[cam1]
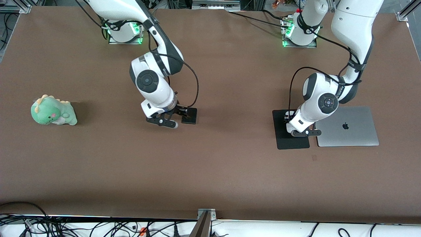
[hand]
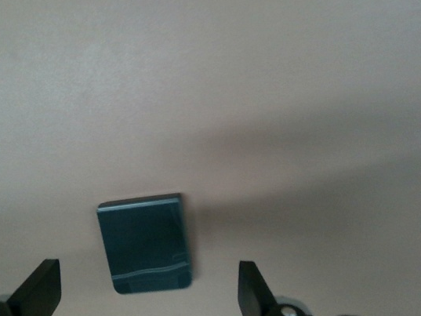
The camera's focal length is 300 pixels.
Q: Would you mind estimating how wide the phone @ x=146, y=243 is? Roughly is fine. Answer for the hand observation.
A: 7 centimetres
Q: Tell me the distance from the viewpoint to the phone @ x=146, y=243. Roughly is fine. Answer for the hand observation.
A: 26 centimetres
